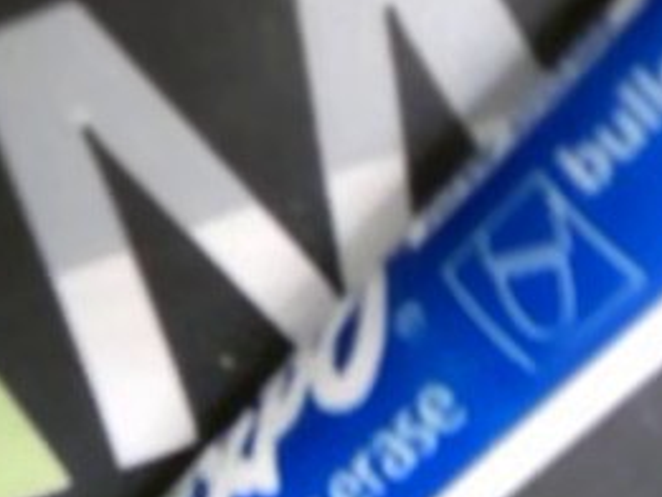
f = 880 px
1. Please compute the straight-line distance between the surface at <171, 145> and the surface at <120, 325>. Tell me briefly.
As the crow flies, the surface at <171, 145> to the surface at <120, 325> is 1.7 cm.
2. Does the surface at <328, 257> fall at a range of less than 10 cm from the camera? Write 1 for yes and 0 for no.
1
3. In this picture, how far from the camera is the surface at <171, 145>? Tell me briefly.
From the lens, the surface at <171, 145> is about 6.3 cm away.
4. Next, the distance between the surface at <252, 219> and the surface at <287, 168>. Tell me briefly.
The distance of the surface at <252, 219> from the surface at <287, 168> is about 0.5 cm.
